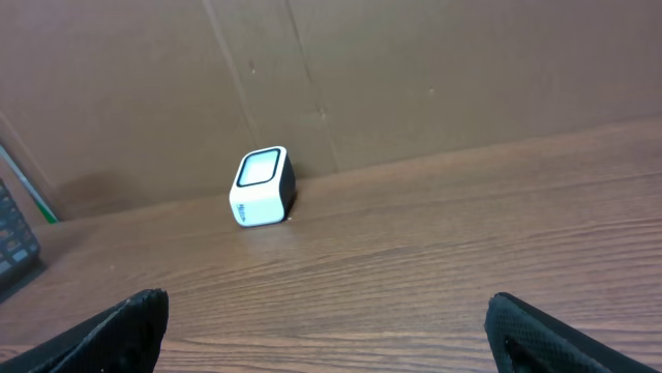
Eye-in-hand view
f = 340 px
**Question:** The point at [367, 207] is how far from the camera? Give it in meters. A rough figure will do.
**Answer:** Estimated at 0.51 m.

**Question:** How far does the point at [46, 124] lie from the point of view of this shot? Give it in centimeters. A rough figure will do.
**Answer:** Somewhere near 77 cm.

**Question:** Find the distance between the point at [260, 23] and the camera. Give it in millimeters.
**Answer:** Its depth is about 562 mm.

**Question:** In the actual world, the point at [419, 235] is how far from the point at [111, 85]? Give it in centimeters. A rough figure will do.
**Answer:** Around 67 cm, point to point.

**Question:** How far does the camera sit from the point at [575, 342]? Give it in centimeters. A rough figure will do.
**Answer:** Its depth is about 6 cm.

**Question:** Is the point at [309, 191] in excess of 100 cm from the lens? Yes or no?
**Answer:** No

